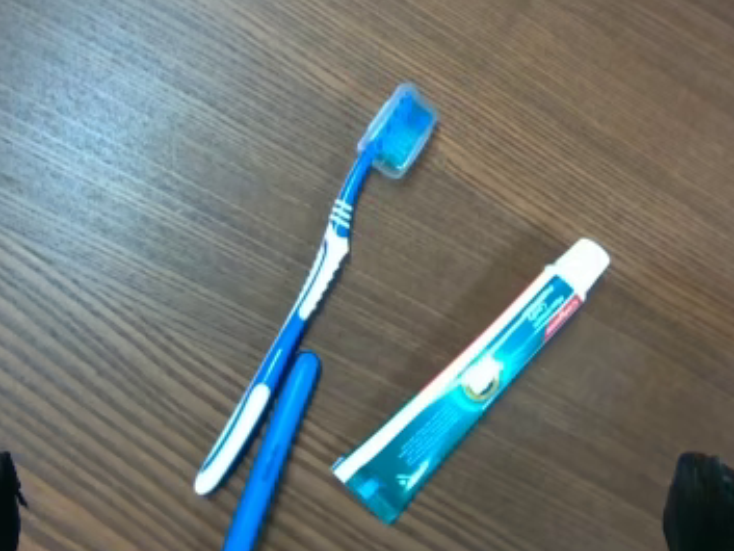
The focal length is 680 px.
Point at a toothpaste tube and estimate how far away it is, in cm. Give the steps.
Pixel: (389, 466)
Endpoints: (360, 497), (604, 252)
Size in the image = sqrt((604 - 360)^2 + (497 - 252)^2) = 346 px
Physical size ≈ 14.3 cm
Distance from the camera = focal length * physical size / size in the image = 680 * 14.3 / 346 = 28.1 cm
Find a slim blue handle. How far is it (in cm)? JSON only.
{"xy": [258, 491], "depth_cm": 26.0}
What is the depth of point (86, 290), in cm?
27.2
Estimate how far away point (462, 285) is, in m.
0.293
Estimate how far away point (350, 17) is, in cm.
30.0
